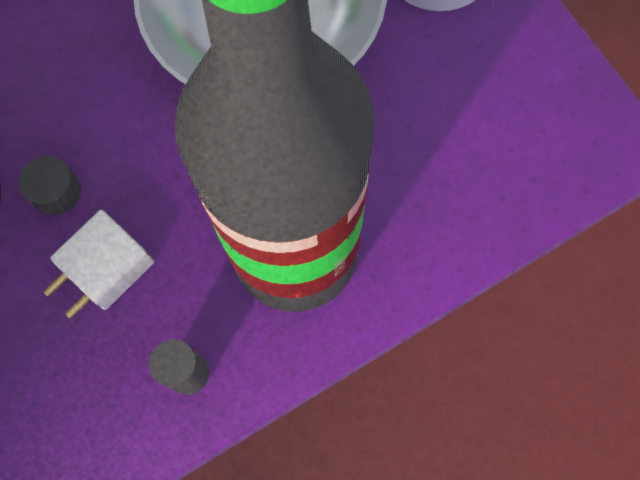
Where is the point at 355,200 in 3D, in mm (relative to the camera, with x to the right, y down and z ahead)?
(15, -16, 327)

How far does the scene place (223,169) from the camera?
0.279 metres

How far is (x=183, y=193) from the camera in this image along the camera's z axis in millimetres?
492

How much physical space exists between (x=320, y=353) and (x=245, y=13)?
288mm

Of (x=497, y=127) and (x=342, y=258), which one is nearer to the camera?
(x=342, y=258)

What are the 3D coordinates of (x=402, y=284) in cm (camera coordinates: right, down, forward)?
(4.9, 2.7, 47.4)

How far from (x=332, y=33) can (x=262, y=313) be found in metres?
0.187

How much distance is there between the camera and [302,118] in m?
0.259

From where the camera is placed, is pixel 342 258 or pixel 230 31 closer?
pixel 230 31

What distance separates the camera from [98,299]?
0.449m

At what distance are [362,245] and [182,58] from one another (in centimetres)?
16.3

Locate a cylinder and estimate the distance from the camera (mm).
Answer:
(178, 367), 413 mm

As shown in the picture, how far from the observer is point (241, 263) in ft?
1.275

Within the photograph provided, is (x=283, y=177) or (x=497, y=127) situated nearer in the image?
(x=283, y=177)

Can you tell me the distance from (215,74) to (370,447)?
0.990 m

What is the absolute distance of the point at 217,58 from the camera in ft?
0.783

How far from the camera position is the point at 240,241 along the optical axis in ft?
1.114

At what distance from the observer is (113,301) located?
46.8 centimetres

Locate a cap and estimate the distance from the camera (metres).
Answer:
(49,185), 0.472 metres
